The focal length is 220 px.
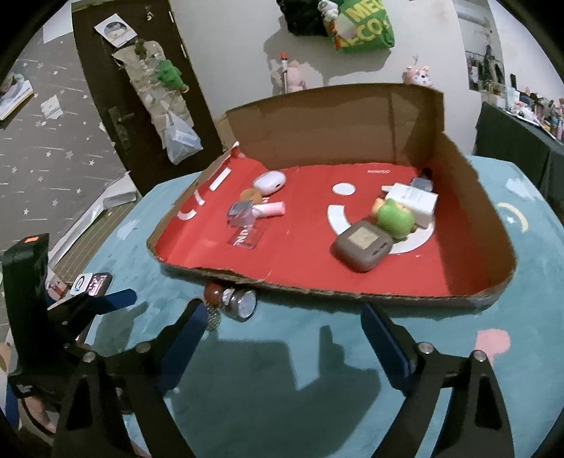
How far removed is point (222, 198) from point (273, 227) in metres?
0.110

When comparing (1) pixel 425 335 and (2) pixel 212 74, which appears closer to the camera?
(1) pixel 425 335

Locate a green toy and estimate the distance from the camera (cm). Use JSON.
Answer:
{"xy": [393, 218], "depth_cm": 18.8}

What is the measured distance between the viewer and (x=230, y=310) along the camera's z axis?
7.26 inches

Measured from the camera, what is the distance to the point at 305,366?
0.151 metres

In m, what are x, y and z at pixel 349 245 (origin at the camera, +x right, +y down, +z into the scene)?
(0.063, 0.001, 0.197)

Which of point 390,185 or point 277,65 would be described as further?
point 277,65

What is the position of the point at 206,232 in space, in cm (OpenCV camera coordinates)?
(-10.6, -1.7, 28.6)

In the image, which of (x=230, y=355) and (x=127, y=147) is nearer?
(x=230, y=355)

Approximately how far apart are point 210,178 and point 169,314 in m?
0.215

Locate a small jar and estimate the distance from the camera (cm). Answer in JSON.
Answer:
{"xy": [241, 303], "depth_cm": 18.2}

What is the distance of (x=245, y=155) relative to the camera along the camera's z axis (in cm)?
38.8

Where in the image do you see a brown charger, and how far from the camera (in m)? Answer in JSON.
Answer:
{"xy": [363, 247], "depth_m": 0.191}

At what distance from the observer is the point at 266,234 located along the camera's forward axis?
266 mm

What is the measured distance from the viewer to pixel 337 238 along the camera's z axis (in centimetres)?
20.9

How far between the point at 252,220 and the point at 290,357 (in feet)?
0.607

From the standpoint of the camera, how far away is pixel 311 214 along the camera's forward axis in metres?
0.270

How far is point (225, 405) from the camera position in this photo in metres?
0.138

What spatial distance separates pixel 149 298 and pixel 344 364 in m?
0.249

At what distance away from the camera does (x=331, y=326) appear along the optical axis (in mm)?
169
